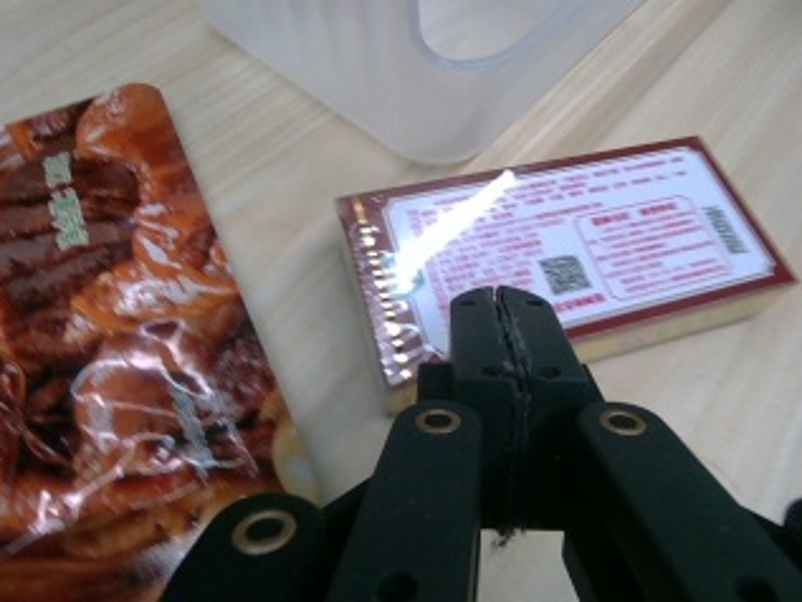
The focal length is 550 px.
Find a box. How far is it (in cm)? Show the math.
Position in the image: (621, 231)
Edge pixels: (543, 164), (593, 357)
Apparent size = sqrt((593 - 543)**2 + (357 - 164)**2) = 199 px
Real size ~ 6.0 cm
Distance = focal length * real size / apparent size = 550 * 6.0 / 199 = 16.6 cm
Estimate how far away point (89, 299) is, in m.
0.148
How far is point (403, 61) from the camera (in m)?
0.145
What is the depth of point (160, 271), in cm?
15.6
